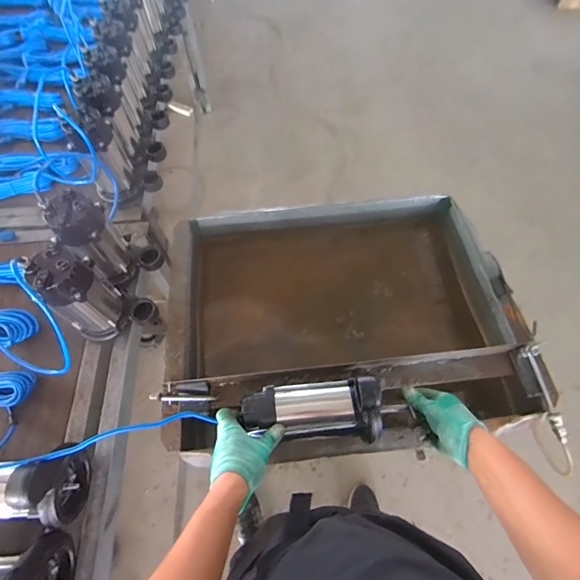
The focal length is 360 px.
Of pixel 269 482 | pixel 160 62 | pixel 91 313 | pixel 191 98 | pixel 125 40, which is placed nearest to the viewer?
pixel 91 313

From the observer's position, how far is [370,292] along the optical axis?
1.011 meters

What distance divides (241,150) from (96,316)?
5.383 feet

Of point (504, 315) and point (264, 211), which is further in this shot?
point (264, 211)

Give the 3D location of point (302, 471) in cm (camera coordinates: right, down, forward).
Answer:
(4.2, 65.5, 133.9)

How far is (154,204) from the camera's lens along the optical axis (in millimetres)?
1868

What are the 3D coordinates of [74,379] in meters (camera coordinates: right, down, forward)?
(-0.451, 0.186, 0.746)

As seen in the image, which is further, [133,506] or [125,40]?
[133,506]

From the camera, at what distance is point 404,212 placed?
0.986 metres

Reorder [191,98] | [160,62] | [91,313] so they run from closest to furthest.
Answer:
[91,313] → [160,62] → [191,98]

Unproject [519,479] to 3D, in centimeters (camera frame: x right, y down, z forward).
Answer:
(29.4, 24.2, 48.4)

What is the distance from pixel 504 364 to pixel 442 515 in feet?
2.815

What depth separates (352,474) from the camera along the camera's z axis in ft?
4.540

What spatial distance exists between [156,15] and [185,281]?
1.040 m

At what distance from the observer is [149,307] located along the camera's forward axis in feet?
2.537

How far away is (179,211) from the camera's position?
1832 millimetres

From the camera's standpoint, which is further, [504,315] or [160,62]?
[160,62]

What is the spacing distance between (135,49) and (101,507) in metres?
1.190

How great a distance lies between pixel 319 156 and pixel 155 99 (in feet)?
3.370

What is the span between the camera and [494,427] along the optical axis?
688 mm

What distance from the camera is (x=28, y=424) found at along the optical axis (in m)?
0.686

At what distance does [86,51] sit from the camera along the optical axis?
863 mm

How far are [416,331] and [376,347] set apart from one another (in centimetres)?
13.1
